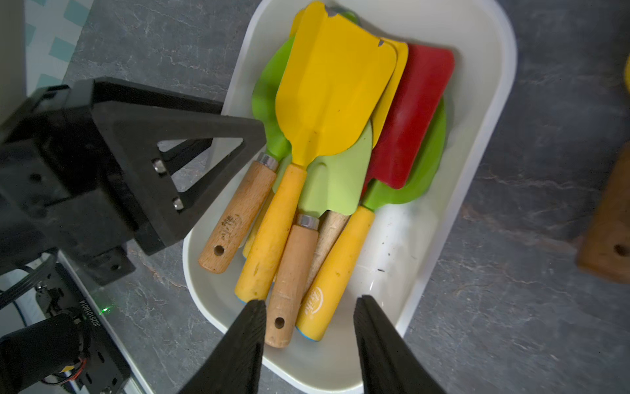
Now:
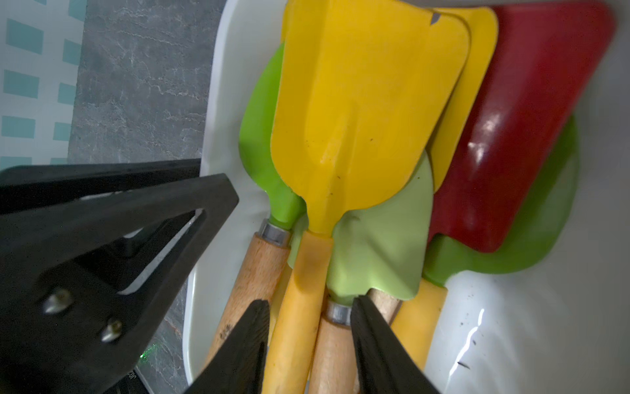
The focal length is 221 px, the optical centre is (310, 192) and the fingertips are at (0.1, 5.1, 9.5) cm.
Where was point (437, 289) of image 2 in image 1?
[369, 211]
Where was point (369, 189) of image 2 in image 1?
[334, 142]
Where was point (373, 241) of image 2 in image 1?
[332, 178]
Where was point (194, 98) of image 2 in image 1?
[205, 72]
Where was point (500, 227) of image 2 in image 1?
[404, 173]
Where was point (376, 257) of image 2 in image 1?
[333, 188]
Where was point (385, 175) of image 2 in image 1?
[344, 134]
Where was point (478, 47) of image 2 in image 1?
[399, 64]
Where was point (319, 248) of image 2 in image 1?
[298, 174]
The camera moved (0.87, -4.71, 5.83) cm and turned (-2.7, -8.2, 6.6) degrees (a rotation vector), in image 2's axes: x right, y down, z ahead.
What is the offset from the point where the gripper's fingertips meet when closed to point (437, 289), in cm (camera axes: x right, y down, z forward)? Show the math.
In image 1: (369, 211)
Lens distortion: small
With the camera's turn undone = (369, 211) rotated by (2.7, 8.2, -6.6) degrees = (406, 192)
Shift in y = 192 - 289 = -97 px
Pixels from centre = 192 - 192 = 0 px
Depth = (focal length · move down - pixels from centre · move ahead) / shift = (221 · (-4.71) - 0 · 5.83) / (-97) = (-1040.91 - 0) / (-97) = -1040.91 / (-97) = 10.7 cm
Right of the camera ≈ 6.2 cm
Down from the camera ≈ 4.4 cm
From the fingertips = (right, down, depth) - fingertips = (6.2, 4.4, 10.7) - (0.1, 5.1, 9.5) = (6.1, -0.7, 1.2) cm
Is that point where the fingertips would close? no
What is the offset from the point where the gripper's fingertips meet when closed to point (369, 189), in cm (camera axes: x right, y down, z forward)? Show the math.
In image 1: (334, 142)
Lens distortion: small
With the camera's turn undone = (334, 142) rotated by (2.7, 8.2, -6.6) degrees = (360, 125)
Shift in y = 125 - 189 = -64 px
Pixels from centre = 125 - 192 = -67 px
Depth = (focal length · move down - pixels from centre · move ahead) / shift = (221 · (-4.71) - (-67) · 5.83) / (-64) = (-1040.91 - (-390.61)) / (-64) = -650.3 / (-64) = 10.2 cm
Right of the camera = (x - centre x) · depth / focal length = (369 - 310) · 10.2 / 221 = 2.7 cm
Down from the camera = (y - centre y) · depth / focal length = (189 - 192) · 10.2 / 221 = -0.1 cm
From the fingertips = (right, down, depth) - fingertips = (2.7, -0.1, 10.2) - (0.1, 5.1, 9.5) = (2.6, -5.2, 0.7) cm
Is that point where the fingertips would close? no
